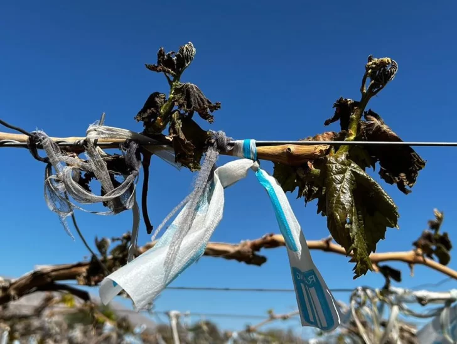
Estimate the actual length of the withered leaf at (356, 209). 7.8 centimeters
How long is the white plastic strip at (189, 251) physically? 13.0 centimeters
